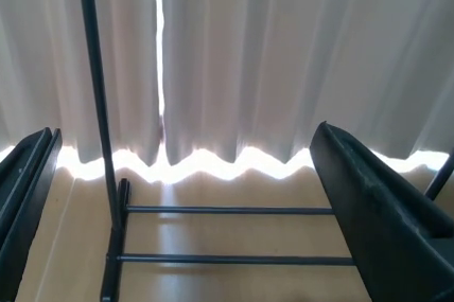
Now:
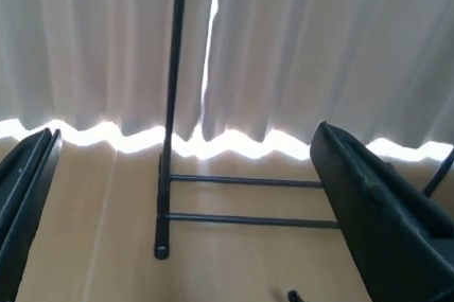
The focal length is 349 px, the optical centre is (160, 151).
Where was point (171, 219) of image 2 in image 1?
[124, 262]
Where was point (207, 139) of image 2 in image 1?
[172, 162]
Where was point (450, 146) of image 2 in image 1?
[444, 155]
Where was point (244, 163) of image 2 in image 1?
[214, 188]
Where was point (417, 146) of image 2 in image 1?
[405, 157]
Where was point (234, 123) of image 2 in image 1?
[202, 142]
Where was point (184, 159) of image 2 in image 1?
[146, 187]
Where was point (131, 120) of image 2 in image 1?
[86, 143]
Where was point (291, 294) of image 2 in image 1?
out of view
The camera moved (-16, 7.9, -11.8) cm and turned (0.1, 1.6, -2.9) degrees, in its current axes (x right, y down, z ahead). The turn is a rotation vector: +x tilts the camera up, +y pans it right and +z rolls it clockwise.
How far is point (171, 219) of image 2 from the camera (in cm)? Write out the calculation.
Match in image 1: (124, 262)
Lens distortion: small
Corrected for the turn = (124, 262) rotated by (-0.1, -1.6, 2.9) degrees = (108, 261)
Shift in x = 108 − 171 = -63 px
Pixels from centre = 108 − 160 = -52 px
Depth = (focal length × move right − pixels from centre × move ahead) ÷ shift = (349 × (-16) − (-52) × (-11.8)) ÷ (-63) = (-5584 − 613.6) ÷ (-63) = -6197.6 ÷ (-63) = 98.4 cm
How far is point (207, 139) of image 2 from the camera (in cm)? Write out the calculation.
Match in image 1: (172, 162)
Lens distortion: small
Corrected for the turn = (172, 162) rotated by (-0.1, -1.6, 2.9) degrees = (162, 163)
Shift in x = 162 − 207 = -45 px
Pixels from centre = 162 − 160 = 2 px
Depth = (focal length × move right − pixels from centre × move ahead) ÷ shift = (349 × (-16) − 2 × (-11.8)) ÷ (-45) = (-5584 − (-23.6)) ÷ (-45) = -5560.4 ÷ (-45) = 123.6 cm
